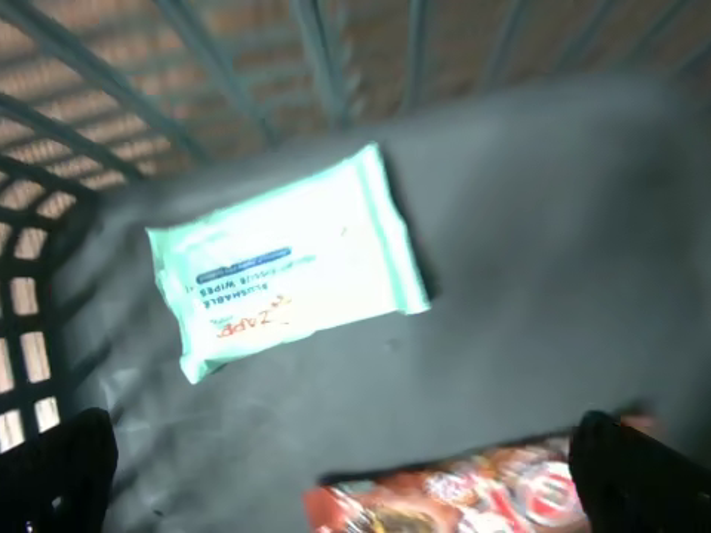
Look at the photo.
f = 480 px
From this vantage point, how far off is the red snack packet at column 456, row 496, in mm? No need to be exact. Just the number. 234
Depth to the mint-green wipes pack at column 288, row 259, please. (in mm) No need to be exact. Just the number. 242
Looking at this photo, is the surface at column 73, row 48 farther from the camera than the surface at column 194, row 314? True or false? false
